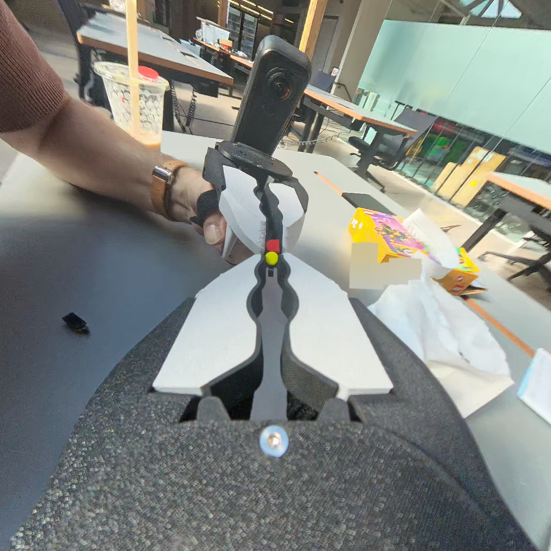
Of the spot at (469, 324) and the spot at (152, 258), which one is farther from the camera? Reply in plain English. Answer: Between the spot at (152, 258) and the spot at (469, 324), the more distant from the lens is the spot at (152, 258).
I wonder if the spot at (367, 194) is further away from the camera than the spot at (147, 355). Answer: yes
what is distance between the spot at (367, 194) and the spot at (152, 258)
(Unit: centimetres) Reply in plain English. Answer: distance from the spot at (367, 194) to the spot at (152, 258) is roughly 56.1 centimetres
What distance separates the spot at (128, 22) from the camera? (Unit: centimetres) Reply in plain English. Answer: The z-distance from the camera to the spot at (128, 22) is 31.4 centimetres.
